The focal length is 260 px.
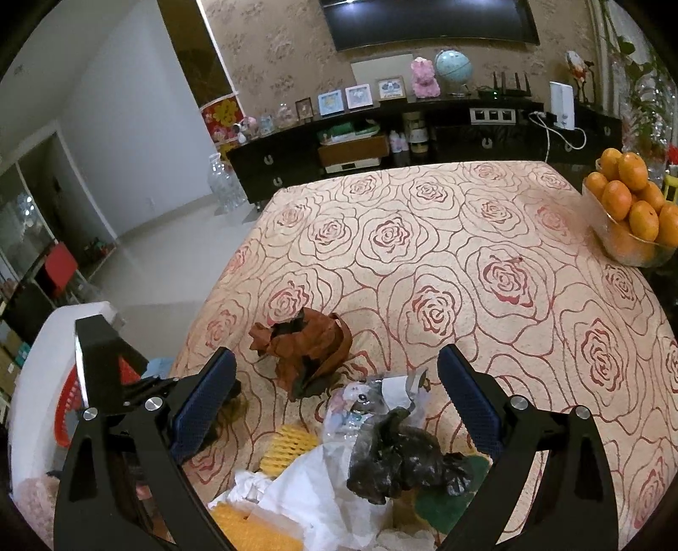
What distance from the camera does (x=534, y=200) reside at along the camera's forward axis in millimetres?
322

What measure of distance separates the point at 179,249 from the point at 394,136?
1.579 m

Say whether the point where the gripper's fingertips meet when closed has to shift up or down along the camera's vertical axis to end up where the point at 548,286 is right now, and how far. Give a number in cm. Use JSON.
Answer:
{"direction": "up", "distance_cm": 2.8}

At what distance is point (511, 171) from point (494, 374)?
427 millimetres

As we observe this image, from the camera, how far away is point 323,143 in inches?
48.40

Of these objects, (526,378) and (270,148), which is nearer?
(526,378)

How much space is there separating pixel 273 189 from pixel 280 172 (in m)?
0.114

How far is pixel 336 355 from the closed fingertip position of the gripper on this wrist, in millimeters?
90

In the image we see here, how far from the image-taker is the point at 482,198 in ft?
1.184

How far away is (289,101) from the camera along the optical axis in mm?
1393

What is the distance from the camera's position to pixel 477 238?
30.2 cm

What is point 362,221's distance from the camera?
15.65 inches

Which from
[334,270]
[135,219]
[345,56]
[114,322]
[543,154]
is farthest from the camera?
[135,219]

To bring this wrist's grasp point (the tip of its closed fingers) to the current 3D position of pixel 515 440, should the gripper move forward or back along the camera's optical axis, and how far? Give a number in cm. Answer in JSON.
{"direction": "back", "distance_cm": 8.1}

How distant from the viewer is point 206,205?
208.0 cm

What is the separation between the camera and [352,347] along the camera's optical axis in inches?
9.66

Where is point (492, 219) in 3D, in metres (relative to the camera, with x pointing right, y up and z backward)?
(0.221, 0.085, -0.319)

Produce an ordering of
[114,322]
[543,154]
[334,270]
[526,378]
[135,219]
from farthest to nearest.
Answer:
[135,219], [543,154], [114,322], [334,270], [526,378]

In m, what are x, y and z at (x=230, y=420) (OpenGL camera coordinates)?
(-0.105, -0.139, -0.216)

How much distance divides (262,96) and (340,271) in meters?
1.676

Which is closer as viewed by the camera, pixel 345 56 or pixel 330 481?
pixel 330 481

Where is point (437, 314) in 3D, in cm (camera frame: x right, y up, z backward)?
(9.9, -3.4, -24.3)

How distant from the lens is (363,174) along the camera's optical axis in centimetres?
53.4

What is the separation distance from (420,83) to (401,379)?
1265mm

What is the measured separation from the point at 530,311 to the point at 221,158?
200.0cm

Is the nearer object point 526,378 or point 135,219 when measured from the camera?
point 526,378

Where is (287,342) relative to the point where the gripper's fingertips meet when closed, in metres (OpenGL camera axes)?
(-0.040, -0.013, -0.070)
